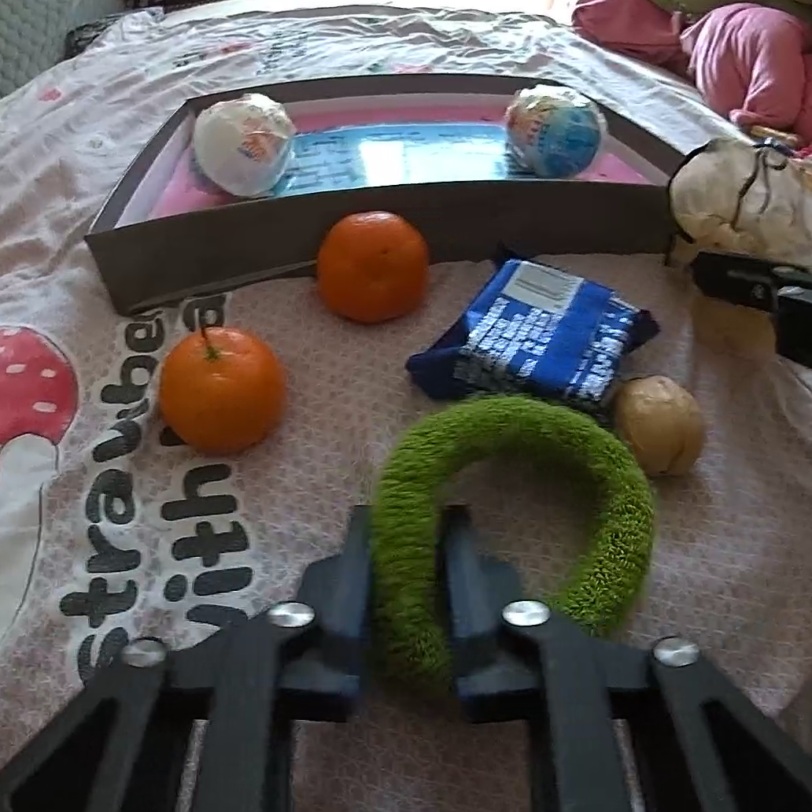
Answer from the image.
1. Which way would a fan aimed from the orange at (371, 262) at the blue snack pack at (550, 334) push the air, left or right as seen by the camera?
right
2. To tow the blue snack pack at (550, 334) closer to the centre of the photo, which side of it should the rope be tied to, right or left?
left
